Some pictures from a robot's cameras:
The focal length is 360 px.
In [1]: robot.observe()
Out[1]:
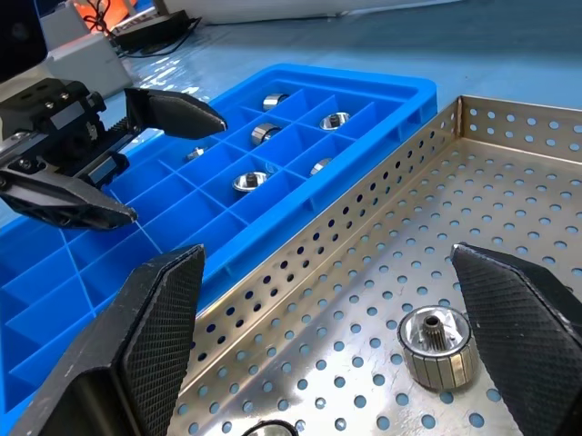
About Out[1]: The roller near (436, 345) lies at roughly 0.166 metres from the camera.
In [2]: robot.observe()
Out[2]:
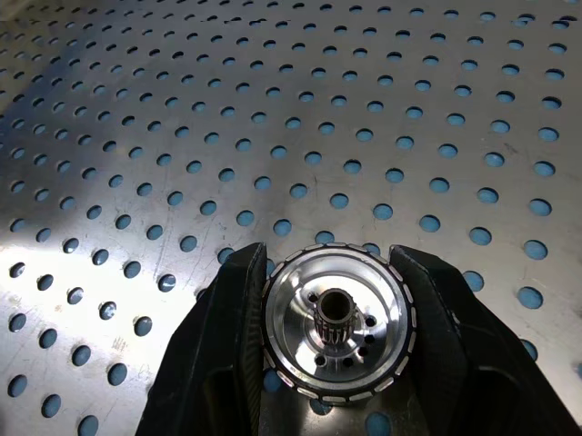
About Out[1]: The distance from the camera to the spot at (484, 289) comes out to 0.085 metres.
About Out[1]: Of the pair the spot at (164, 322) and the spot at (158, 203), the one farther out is the spot at (158, 203).
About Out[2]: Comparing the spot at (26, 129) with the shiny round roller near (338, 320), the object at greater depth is the spot at (26, 129).
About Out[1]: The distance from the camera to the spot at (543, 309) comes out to 0.065 metres.
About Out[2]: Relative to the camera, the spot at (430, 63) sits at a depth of 0.160 metres.
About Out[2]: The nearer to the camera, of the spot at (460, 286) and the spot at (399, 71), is the spot at (460, 286).
